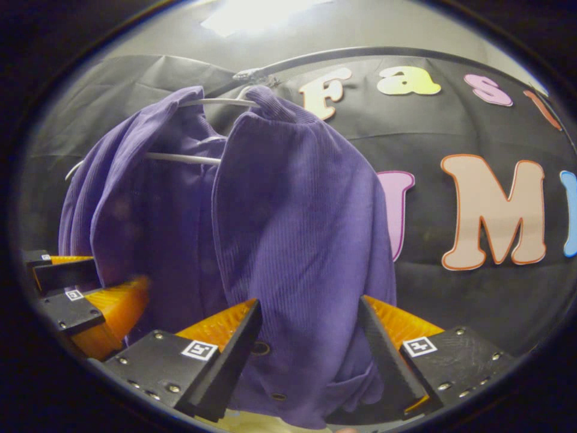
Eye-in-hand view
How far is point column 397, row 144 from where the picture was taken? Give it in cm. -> Roughly 40.4 centimetres.
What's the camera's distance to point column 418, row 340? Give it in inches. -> Roughly 2.3 inches.
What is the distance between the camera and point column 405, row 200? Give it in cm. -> Roughly 37.4 centimetres.
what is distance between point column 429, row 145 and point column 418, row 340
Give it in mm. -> Roughly 488 millimetres.
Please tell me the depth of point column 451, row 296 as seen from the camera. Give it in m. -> Roughly 0.261 metres.
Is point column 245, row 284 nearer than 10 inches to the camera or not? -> Yes.
